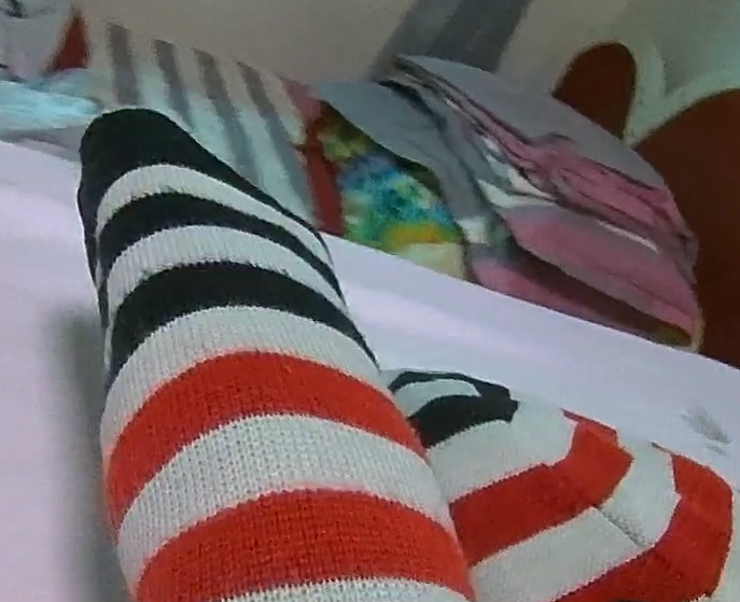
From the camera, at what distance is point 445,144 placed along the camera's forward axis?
1300 millimetres

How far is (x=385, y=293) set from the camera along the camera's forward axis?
57.0 centimetres

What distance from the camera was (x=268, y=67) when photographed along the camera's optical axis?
181.6cm

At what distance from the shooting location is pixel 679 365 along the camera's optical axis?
76.3cm

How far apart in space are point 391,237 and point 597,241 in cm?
31.7

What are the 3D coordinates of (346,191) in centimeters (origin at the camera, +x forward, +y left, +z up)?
(139.0, 4.0, 19.1)

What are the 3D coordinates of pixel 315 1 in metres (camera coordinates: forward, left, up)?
(1.763, 0.118, 0.695)

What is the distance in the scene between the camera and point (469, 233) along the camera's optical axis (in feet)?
3.811

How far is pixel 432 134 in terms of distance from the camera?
52.47 inches

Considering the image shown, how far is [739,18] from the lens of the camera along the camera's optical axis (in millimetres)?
1680

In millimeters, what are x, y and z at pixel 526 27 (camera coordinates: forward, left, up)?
(1952, -396, 708)

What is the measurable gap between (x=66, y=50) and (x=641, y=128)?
1237 millimetres

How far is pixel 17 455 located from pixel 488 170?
1.001 meters

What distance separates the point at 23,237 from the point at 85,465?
0.536 ft

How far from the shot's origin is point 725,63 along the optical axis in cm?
167.3

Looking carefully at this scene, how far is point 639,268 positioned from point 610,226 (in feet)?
0.260

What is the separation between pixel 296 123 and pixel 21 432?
137.7cm

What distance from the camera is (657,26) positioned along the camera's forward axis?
1.896 meters
